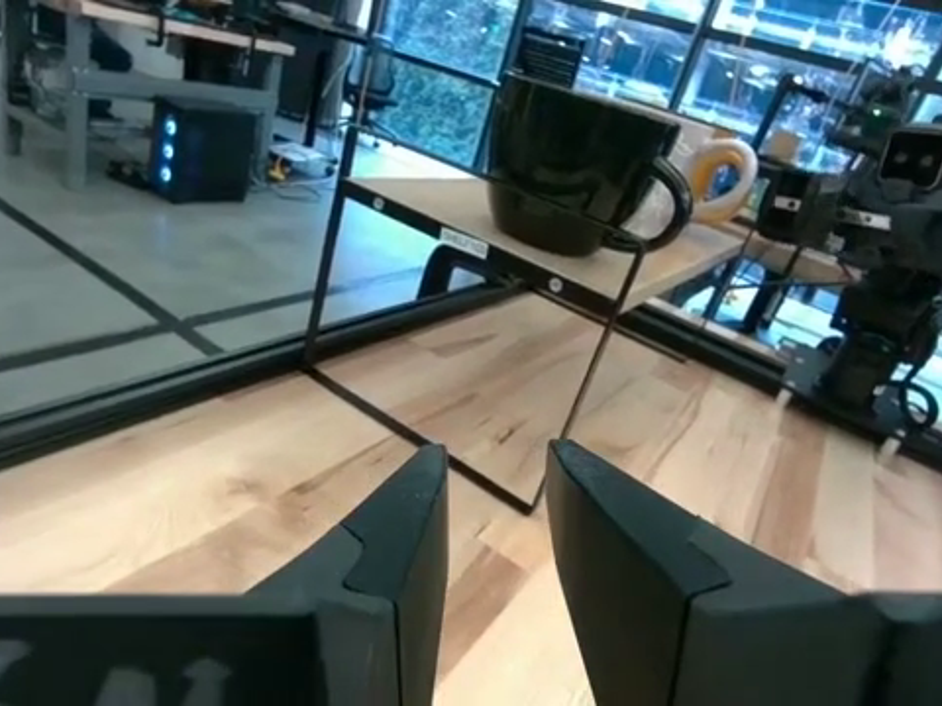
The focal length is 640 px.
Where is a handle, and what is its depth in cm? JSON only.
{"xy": [725, 150], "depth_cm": 45.5}
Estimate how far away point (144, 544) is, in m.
0.30
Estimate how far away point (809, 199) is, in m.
0.53
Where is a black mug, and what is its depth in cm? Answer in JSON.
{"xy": [579, 150], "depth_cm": 34.2}
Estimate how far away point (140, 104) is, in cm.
359.6
